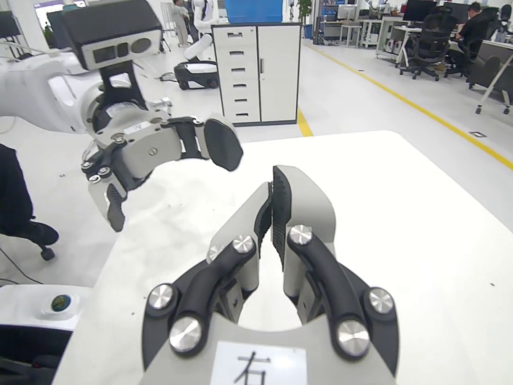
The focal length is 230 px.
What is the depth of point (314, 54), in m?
5.572
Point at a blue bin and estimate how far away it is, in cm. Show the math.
Location: (253, 5)
Opposite edges: (224, 7), (282, 5)
Size in the image = √((282 - 224)² + (7 - 5)²) = 58 px
Physical size ≈ 49.5 cm
Distance from the camera = focal length · physical size / size in the image = 230 · 49.5 / 58 = 196.3 cm
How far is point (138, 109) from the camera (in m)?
0.232
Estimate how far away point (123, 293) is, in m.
0.277
